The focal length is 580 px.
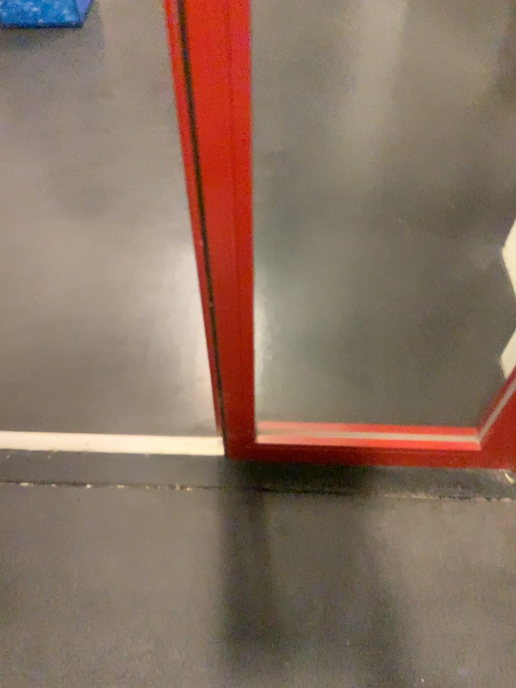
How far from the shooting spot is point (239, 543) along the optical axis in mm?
1210

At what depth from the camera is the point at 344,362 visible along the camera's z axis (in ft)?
4.89

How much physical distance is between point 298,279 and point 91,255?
62 cm

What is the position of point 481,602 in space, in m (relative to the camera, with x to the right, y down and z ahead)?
(0.44, 0.52, 1.14)

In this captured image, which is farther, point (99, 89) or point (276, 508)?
point (99, 89)

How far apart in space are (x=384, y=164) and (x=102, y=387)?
1.24 meters

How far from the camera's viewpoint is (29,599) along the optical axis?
1143mm

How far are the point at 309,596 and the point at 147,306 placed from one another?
33.7 inches

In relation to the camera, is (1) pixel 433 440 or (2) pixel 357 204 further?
(2) pixel 357 204

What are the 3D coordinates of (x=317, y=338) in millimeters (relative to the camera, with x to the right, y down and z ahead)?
(161, 5, 1542)

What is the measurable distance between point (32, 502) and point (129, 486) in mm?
207

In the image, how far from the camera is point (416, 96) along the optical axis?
2.28 metres

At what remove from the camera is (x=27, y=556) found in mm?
1189

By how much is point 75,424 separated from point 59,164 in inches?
41.4

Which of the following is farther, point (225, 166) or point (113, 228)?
point (113, 228)

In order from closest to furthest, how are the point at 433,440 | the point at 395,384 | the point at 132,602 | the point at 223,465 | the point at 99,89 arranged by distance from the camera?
the point at 132,602 < the point at 433,440 < the point at 223,465 < the point at 395,384 < the point at 99,89

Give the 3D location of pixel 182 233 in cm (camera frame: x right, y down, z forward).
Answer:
(-23, -32, 178)

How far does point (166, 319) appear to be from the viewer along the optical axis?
5.16ft

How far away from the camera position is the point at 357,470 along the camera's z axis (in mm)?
1296

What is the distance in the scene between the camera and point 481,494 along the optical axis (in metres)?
1.27

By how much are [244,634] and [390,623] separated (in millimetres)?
279

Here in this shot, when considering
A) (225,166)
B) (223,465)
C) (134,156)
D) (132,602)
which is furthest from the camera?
(134,156)

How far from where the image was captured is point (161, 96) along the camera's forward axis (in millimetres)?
2252
